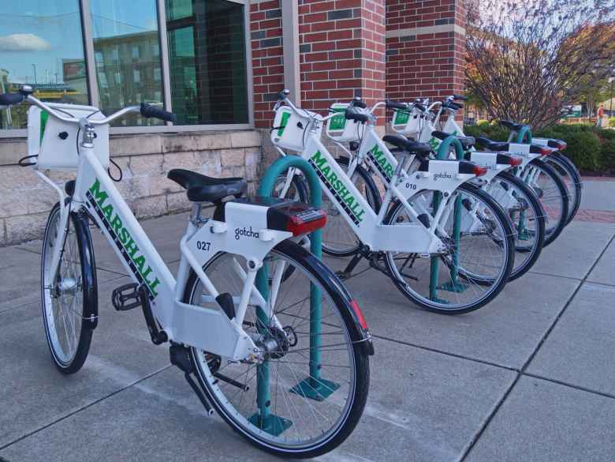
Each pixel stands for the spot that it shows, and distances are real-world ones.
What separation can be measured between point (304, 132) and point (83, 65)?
2.93m

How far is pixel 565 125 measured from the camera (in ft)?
38.2

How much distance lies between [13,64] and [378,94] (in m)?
3.81

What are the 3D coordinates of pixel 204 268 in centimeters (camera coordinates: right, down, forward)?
(-40, 15, 222)

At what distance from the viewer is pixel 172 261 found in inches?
185

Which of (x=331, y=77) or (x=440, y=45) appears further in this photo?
(x=440, y=45)

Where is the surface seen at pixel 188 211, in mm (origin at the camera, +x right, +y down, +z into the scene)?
(-1379, -228, 6508)

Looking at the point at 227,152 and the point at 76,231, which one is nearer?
the point at 76,231

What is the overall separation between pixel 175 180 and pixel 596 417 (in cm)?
205

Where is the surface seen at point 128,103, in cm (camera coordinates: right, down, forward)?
(-195, -140, 616)

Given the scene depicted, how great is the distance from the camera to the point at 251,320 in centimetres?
241

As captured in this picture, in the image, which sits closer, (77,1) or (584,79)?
(77,1)

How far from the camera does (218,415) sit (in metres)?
2.49

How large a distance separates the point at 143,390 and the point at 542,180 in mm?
4065

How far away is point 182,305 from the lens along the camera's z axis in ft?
7.35

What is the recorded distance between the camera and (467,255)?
4.24 meters

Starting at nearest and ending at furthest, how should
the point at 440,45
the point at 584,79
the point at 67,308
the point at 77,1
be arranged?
the point at 67,308 < the point at 77,1 < the point at 440,45 < the point at 584,79

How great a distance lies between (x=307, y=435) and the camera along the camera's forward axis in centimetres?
232

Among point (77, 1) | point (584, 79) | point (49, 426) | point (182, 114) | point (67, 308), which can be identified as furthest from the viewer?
point (584, 79)

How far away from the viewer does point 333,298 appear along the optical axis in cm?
198

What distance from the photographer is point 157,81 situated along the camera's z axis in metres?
6.37

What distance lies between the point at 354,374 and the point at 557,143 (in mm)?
3881

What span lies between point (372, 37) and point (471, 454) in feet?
16.7
